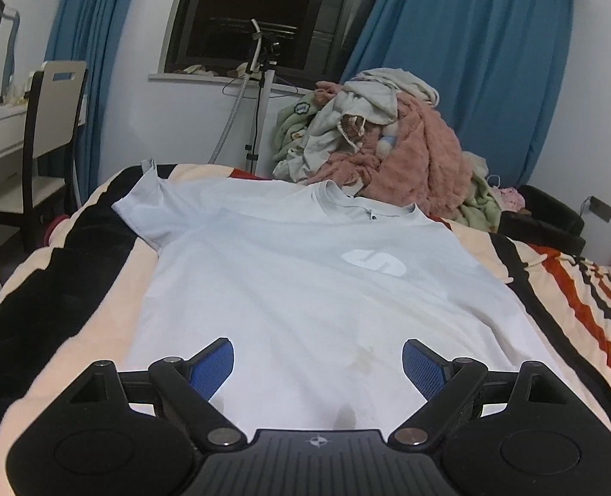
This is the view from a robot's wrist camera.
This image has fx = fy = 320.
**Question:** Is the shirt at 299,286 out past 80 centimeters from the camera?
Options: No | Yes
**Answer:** No

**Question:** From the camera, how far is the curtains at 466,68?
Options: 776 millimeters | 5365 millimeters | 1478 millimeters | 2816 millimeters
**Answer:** 1478 millimeters

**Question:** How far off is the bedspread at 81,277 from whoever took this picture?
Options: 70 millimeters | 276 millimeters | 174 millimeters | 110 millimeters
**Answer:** 276 millimeters

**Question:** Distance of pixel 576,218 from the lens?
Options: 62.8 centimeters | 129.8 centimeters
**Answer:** 129.8 centimeters

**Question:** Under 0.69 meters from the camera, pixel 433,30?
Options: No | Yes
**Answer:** No

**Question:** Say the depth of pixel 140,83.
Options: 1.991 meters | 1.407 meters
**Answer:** 1.407 meters

